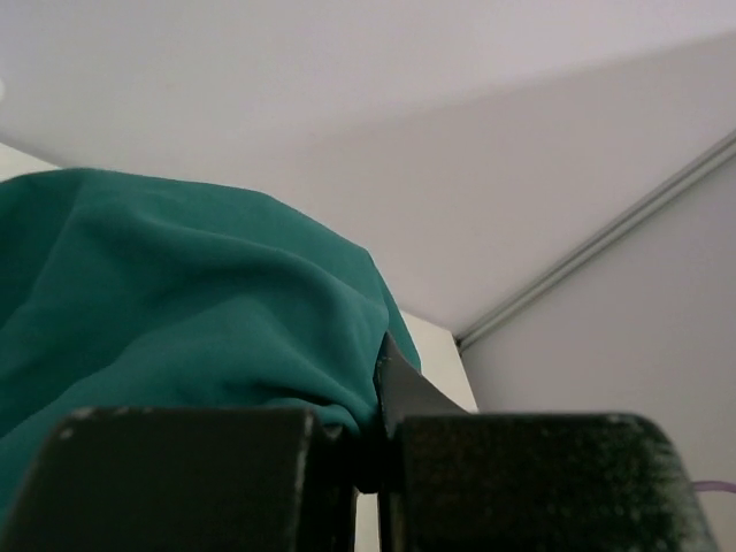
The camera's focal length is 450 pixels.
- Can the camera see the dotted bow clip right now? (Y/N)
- N
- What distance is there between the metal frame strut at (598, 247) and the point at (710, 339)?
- 25.1 centimeters
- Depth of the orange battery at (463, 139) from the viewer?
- not in this picture
